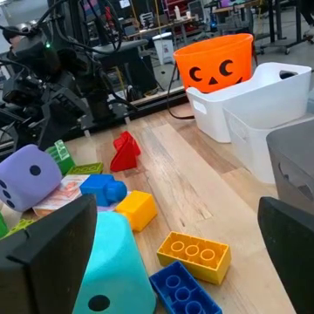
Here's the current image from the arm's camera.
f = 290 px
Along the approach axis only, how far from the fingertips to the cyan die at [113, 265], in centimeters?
6.6 centimeters.

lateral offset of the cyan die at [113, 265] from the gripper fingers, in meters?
0.039 meters to the left.

